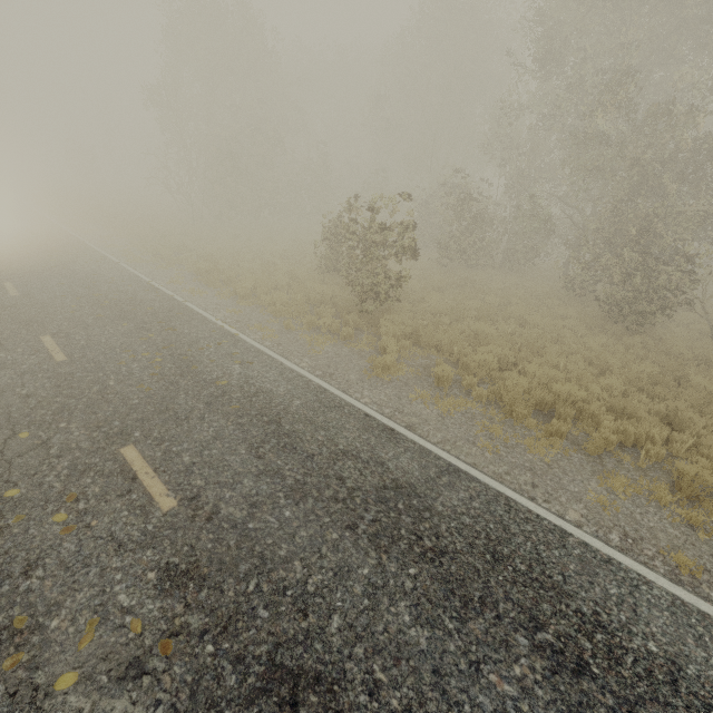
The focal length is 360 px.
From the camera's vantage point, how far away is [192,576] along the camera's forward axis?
3.74 m

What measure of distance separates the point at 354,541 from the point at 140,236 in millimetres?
20478

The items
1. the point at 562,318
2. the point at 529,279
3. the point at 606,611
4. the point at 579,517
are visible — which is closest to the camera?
the point at 606,611

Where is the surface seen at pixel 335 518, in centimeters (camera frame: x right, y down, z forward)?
(-26, 207, 454)

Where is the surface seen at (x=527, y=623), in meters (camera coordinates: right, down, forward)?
(1.76, 2.74, 3.66)

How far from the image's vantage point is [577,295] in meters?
15.8

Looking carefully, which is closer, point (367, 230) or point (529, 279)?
point (367, 230)

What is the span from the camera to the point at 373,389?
7.91 meters

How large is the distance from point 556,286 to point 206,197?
892 inches

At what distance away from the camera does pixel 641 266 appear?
1182cm

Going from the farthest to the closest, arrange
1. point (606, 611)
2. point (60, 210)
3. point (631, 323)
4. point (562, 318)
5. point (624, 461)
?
point (60, 210) → point (562, 318) → point (631, 323) → point (624, 461) → point (606, 611)

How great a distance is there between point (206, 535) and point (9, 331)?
310 inches

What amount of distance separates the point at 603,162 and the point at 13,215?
30538 millimetres

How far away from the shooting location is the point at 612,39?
491 inches

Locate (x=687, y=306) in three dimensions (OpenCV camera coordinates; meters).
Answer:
(9.25, -1.38, 9.95)

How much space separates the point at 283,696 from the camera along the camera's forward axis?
2.96 meters

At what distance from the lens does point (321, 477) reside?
5.15 metres

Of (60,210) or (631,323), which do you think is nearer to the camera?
(631,323)

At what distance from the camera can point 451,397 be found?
24.6 feet

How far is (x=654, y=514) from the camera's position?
17.8ft

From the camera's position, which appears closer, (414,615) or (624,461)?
(414,615)

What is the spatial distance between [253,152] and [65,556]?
84.6 ft
